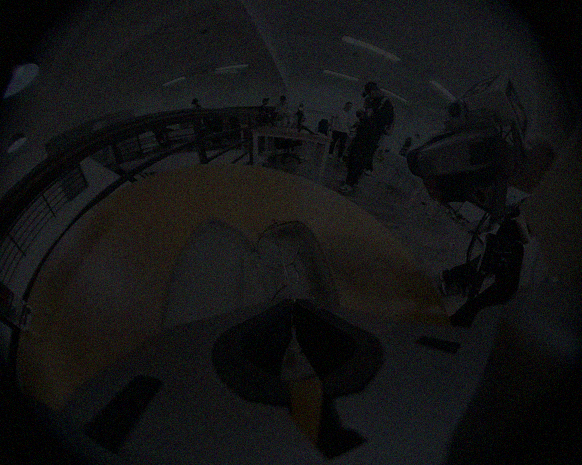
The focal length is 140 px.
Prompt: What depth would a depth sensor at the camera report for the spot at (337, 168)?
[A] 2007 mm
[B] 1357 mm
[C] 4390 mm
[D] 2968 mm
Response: D

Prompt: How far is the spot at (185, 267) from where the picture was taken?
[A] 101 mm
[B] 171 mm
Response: A

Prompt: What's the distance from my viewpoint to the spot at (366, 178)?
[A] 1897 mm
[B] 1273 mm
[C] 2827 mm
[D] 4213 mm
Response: C

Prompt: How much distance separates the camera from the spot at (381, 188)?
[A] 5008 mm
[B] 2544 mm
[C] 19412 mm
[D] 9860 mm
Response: B

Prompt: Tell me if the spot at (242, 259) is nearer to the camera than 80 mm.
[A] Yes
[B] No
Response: B

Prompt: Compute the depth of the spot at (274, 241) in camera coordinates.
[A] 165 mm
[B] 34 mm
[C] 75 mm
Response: A

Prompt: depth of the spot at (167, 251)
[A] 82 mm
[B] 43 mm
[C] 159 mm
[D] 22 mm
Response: C

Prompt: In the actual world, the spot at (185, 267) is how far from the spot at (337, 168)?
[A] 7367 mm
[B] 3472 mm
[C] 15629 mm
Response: B

